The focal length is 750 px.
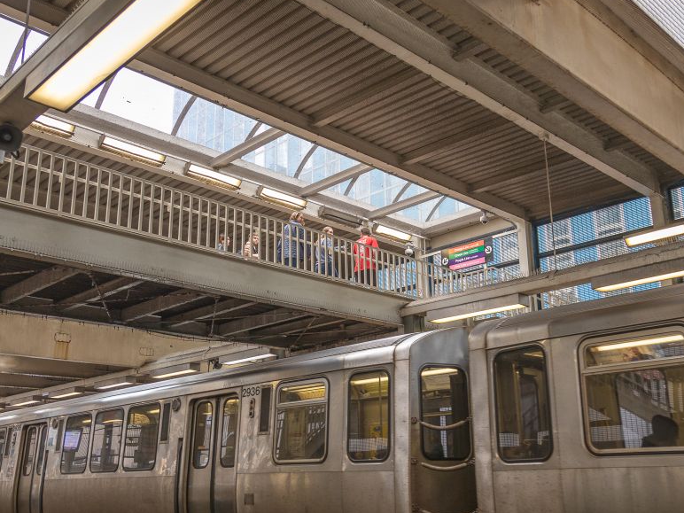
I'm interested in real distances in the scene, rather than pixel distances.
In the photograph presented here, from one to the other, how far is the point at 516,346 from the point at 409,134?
9826 millimetres

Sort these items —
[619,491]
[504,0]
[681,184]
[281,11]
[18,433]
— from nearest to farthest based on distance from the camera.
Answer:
[619,491]
[504,0]
[281,11]
[18,433]
[681,184]

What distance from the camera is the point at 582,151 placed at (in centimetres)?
1542

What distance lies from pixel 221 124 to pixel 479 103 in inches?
321

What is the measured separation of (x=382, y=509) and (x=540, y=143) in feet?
39.1

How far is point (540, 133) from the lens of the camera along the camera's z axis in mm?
15061

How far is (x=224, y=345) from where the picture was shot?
2001 centimetres

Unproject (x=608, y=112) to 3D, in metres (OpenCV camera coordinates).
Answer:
(3.23, -1.75, 9.27)

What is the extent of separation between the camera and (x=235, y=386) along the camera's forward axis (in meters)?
9.99

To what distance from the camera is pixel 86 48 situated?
4767mm

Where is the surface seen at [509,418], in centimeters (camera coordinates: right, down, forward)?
(160, 155, 721)

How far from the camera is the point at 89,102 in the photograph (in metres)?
18.1

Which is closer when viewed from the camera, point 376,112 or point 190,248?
point 190,248

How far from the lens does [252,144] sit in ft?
63.9

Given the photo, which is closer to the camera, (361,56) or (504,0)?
(504,0)

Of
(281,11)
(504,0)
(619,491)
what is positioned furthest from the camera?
(281,11)

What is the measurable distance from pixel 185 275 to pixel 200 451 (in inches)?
134

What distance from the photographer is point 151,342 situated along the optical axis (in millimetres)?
21838

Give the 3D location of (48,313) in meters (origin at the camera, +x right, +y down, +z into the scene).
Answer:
(-5.49, 1.06, 13.81)

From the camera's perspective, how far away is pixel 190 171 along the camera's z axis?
781 inches

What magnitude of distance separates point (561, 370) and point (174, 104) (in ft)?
46.9

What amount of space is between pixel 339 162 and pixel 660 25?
41.2 ft

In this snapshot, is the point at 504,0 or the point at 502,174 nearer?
the point at 504,0
